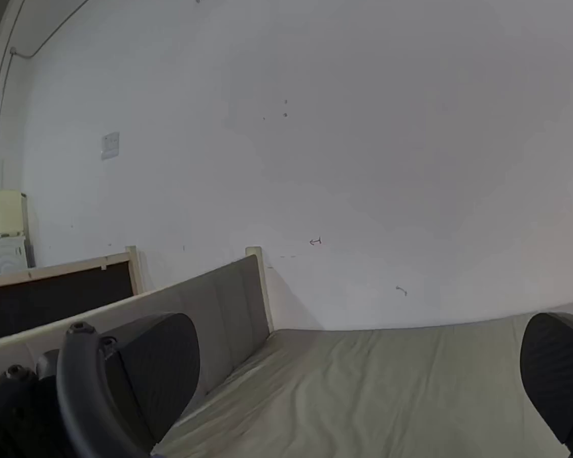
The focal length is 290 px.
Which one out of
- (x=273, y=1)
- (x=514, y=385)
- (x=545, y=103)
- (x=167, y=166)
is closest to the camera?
(x=514, y=385)

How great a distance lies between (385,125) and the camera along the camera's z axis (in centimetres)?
101.7

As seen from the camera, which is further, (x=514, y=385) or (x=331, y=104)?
(x=331, y=104)

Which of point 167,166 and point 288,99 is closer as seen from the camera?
point 288,99

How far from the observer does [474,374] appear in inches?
25.84

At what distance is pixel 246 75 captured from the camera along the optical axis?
1.23 meters

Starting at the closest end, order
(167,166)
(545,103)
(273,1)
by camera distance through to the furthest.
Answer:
(545,103)
(273,1)
(167,166)

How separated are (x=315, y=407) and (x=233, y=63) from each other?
1433mm

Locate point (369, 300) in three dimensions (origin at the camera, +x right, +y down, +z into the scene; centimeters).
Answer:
(32.5, 29.9, 113.6)

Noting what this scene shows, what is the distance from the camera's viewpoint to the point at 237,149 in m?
1.28

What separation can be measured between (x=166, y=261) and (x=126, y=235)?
1.227 ft

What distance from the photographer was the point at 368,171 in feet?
3.51

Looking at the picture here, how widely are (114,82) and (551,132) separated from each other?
98.28 inches

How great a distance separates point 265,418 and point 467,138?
1153 mm

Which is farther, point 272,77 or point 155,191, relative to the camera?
point 155,191

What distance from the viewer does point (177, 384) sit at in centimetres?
8.1

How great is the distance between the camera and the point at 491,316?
3.097 ft

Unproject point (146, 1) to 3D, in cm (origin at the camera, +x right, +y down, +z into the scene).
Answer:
(-112.1, -149.8, 149.1)

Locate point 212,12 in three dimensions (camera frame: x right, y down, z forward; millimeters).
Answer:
(-484, -1147, 1278)

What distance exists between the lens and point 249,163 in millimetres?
1268

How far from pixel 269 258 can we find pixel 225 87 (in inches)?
32.60

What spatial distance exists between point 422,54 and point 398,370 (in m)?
1.18

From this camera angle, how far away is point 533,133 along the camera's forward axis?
30.66 inches
